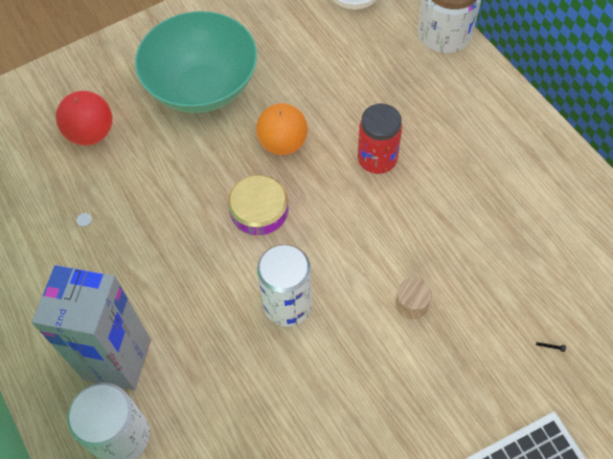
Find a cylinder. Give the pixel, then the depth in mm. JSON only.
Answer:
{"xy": [413, 298], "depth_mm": 1030}

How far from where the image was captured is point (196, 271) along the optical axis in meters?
1.096

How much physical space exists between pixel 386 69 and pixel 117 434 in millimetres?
703

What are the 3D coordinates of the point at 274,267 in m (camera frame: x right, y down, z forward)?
(-0.039, 0.046, 0.960)

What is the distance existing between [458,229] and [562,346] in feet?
0.703

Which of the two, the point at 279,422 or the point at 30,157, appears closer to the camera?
the point at 279,422

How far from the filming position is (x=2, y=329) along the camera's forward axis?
106.1 centimetres

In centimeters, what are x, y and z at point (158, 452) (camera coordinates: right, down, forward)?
(-18.4, 27.8, 97.8)

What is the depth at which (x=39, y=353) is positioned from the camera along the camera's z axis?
1.044m

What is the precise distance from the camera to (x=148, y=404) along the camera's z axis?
1007 millimetres

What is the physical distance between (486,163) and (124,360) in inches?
23.28

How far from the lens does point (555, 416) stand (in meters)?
0.974

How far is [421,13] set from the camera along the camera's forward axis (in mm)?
1235

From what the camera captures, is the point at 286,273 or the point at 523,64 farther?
the point at 523,64

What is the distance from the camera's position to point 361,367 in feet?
3.360

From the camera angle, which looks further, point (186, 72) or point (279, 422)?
point (186, 72)

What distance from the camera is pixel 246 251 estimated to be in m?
1.109

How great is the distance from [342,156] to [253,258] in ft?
0.699
